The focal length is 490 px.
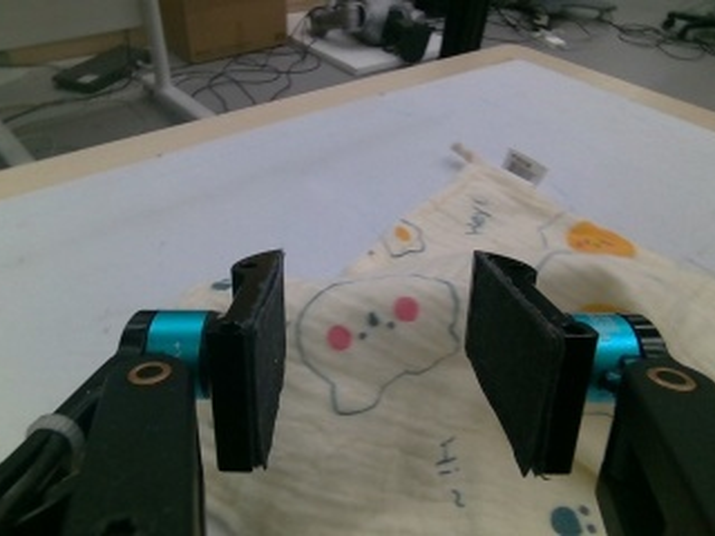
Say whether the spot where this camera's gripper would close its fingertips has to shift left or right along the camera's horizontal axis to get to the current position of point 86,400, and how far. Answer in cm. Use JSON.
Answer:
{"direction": "left", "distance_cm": 4.2}

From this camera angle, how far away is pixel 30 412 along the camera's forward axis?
17.9 cm

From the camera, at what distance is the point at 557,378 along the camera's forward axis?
0.242 feet

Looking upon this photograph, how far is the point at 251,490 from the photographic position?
0.543 ft

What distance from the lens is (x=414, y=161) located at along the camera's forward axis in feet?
1.126

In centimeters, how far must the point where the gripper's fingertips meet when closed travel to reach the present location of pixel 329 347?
9.1

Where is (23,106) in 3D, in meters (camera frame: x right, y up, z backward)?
(-1.254, 0.608, -1.740)

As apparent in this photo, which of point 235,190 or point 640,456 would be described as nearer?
point 640,456

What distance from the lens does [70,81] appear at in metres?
1.835

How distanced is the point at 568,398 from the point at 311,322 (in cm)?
13.8

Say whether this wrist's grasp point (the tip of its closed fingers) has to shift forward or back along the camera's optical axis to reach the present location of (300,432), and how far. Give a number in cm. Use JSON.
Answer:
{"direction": "forward", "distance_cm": 7.0}

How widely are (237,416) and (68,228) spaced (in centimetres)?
24.0

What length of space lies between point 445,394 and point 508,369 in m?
0.115

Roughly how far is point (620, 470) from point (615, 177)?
32.3 centimetres

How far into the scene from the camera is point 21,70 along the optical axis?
1.977 metres

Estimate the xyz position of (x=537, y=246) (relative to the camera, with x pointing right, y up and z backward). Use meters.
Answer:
(0.102, 0.012, -0.281)

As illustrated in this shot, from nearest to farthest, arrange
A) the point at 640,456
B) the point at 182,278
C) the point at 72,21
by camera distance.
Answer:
the point at 640,456
the point at 182,278
the point at 72,21

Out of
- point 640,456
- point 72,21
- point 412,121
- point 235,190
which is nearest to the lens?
point 640,456

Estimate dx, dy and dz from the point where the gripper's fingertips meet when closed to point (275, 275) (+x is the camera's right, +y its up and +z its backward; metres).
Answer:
(-0.020, 0.006, 0.017)

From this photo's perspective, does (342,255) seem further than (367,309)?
Yes

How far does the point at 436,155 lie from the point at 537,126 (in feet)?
0.346

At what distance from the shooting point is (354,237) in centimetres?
27.4

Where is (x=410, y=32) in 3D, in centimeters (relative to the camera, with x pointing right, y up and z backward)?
(22.9, 104.6, -215.9)

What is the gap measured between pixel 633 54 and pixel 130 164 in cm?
298.6

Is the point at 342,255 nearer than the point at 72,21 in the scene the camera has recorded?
Yes

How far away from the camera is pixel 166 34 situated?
216.4cm

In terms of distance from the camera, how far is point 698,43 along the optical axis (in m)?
2.826
